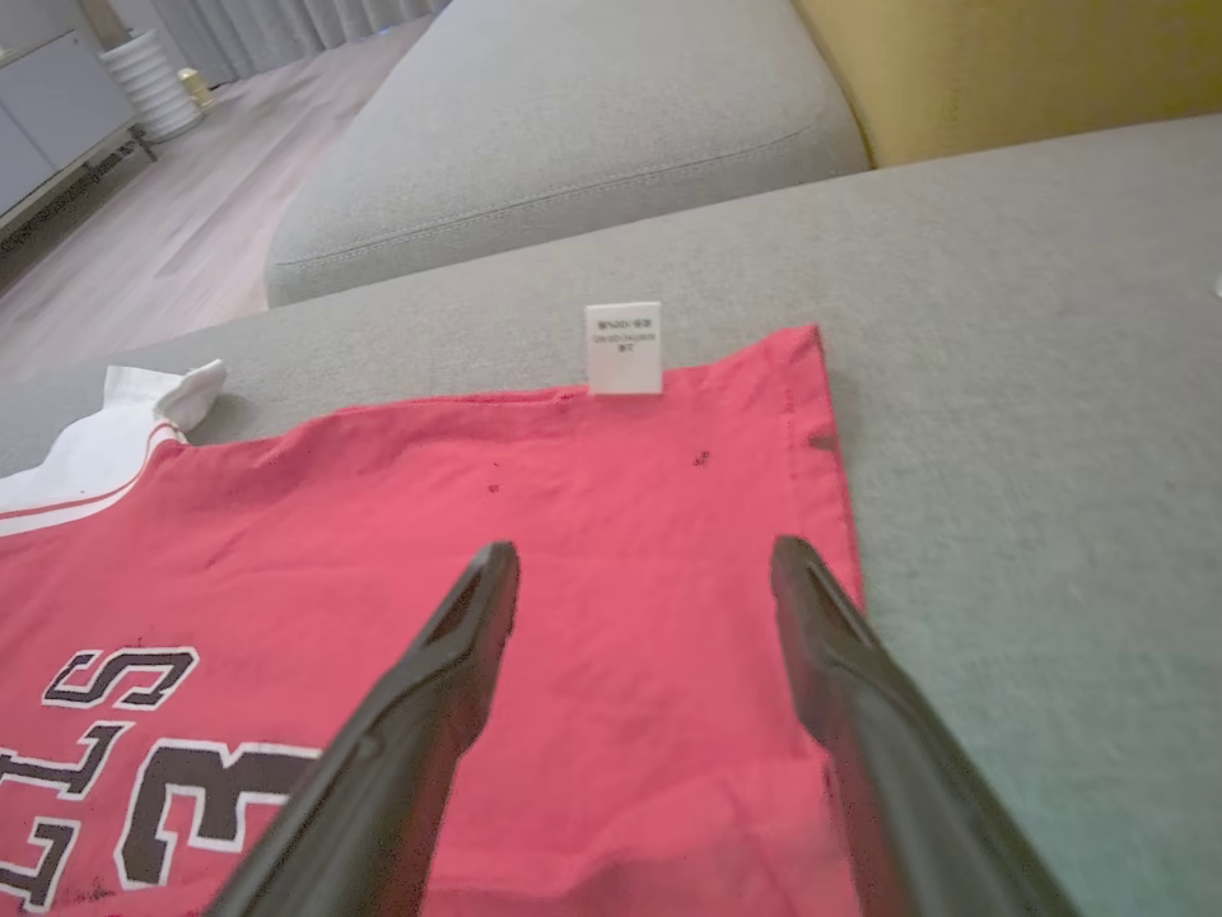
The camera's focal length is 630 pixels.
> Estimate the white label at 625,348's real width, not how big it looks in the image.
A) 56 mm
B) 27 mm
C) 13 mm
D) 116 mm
B) 27 mm
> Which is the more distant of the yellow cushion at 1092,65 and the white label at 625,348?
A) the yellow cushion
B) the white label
A) the yellow cushion
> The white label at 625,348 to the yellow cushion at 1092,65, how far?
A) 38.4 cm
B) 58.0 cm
A) 38.4 cm
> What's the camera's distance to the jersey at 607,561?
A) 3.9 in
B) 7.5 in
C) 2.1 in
B) 7.5 in
